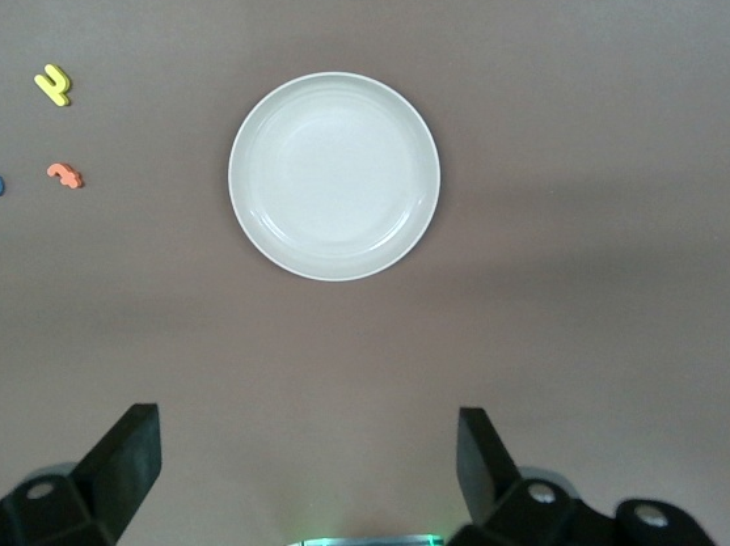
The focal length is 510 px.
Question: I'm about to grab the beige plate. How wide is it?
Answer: about 200 millimetres

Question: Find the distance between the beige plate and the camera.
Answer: about 495 millimetres

